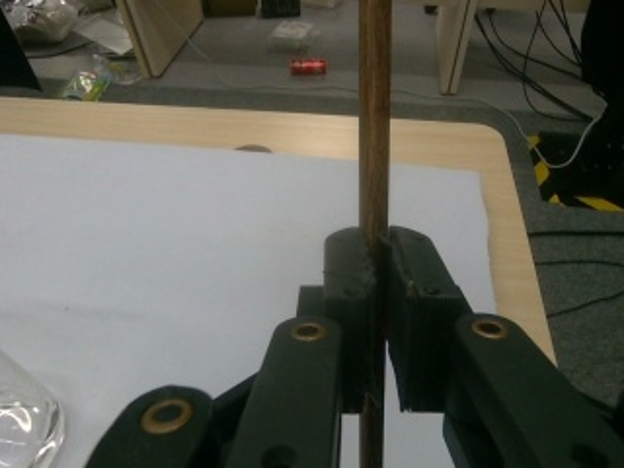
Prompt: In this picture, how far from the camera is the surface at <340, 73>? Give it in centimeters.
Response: 177.6 centimeters.

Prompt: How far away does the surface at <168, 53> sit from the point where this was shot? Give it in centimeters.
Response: 185.1 centimeters.

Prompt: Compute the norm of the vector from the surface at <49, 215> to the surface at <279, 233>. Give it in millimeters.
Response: 187 millimeters.

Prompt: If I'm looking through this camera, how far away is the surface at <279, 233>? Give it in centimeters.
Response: 32.5 centimeters.

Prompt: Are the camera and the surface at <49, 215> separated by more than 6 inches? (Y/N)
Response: Y.

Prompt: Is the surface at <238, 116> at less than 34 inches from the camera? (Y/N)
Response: Y.

